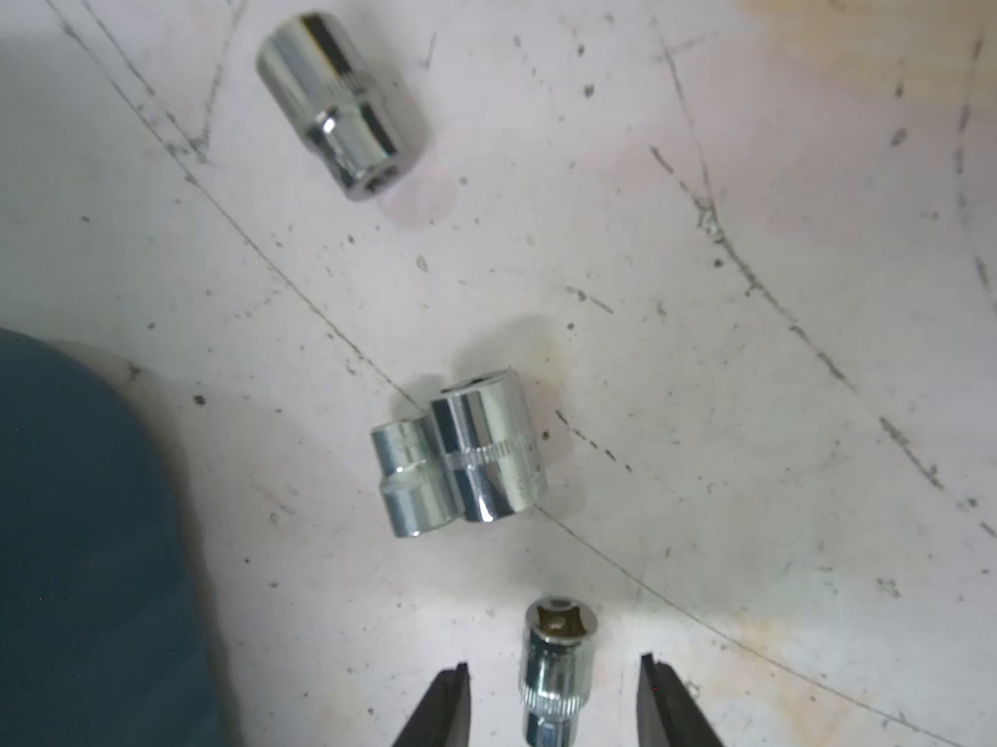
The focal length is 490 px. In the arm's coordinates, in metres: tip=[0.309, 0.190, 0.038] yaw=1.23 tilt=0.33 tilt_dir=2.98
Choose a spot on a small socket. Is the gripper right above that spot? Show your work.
Small socket: pixel (549, 684)
Going straight down, the gripper lands at: (553, 660)
Offset right in the image ~ 0.000 m
Offset up in the image ~ -0.005 m
Image right, in the arm's axes = (cos(yaw), sin(yaw)) = (cos(1.23), sin(1.23)) = (0.334, 0.942)
Image up, in the arm's axes = (-sin(yaw), cos(yaw)) = (-0.942, 0.334)
Move = offset right * image right + offset up * image up = 0.000 * (0.334, 0.942) + (-0.005) * (-0.942, 0.334) = (0.005, -0.002) m
Goal = tip + move = (0.309, 0.190) + (0.005, -0.002) = (0.314, 0.188) m
Length of the move = sqrt(0.005**2 + (-0.002)**2) = 0.005 m
Lined up (within 0.02 m)? 0.005 < 0.02, so yes
